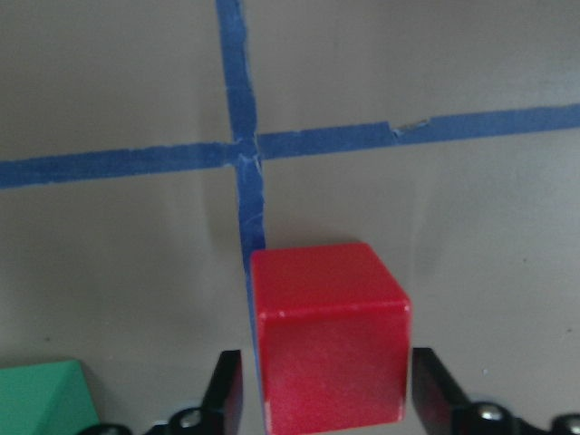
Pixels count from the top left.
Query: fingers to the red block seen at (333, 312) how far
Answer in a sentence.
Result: From the end effector fingertips to the red block seen at (333, 312) it is 39 millimeters.
